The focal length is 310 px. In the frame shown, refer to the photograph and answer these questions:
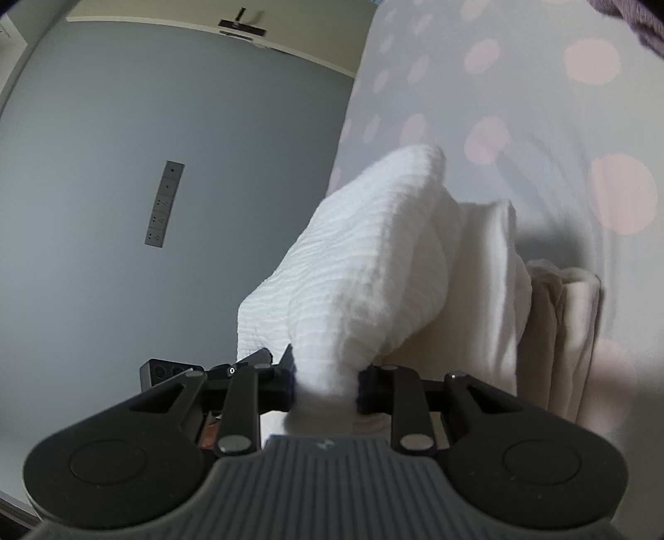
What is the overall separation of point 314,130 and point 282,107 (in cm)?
21.3

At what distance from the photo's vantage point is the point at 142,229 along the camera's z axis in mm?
1330

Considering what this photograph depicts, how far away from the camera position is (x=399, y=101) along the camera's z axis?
1.754ft

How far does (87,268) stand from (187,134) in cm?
85.2

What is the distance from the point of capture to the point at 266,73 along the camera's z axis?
54.39 inches

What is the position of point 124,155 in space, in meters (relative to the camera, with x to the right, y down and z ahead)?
(-1.020, -0.616, 1.226)

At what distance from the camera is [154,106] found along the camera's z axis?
1.223 metres

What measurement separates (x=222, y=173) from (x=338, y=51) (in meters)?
0.956

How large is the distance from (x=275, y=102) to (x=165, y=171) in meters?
0.669

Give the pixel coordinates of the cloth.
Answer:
[374, 266]

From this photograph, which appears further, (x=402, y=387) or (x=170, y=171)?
(x=170, y=171)

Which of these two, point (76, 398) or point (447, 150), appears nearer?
point (447, 150)

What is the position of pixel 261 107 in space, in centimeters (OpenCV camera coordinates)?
(-34.2, -88.2, 141.0)

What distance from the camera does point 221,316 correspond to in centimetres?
151.1

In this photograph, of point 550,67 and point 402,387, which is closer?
point 402,387

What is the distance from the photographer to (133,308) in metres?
1.353

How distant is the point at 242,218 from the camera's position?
148.1cm

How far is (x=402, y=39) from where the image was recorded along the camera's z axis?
56.0cm
